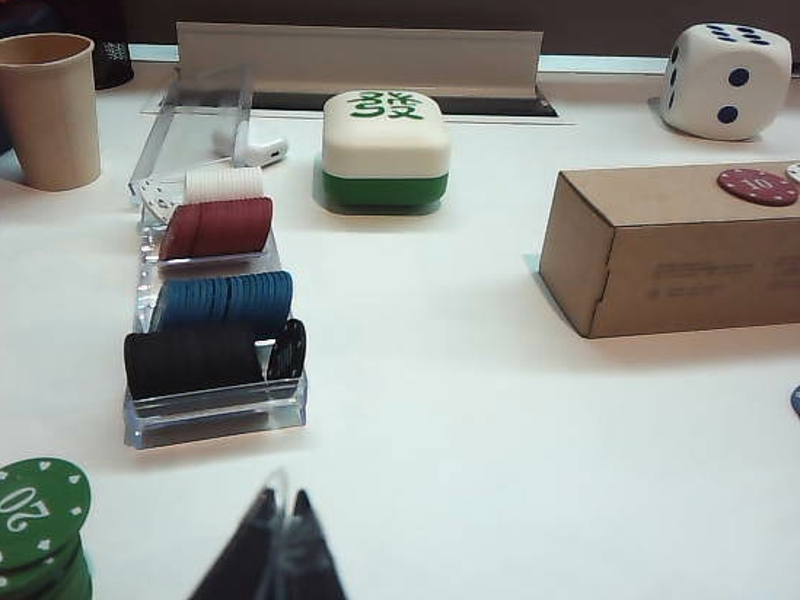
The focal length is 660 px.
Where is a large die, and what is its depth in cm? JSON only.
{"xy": [729, 79], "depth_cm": 54.9}
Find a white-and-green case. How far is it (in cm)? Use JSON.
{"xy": [385, 149], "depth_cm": 42.4}
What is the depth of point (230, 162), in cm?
50.0
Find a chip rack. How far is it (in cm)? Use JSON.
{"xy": [216, 324], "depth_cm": 29.5}
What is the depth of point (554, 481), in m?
0.27
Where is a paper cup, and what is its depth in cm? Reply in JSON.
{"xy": [42, 104], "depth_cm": 43.5}
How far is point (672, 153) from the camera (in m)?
0.55
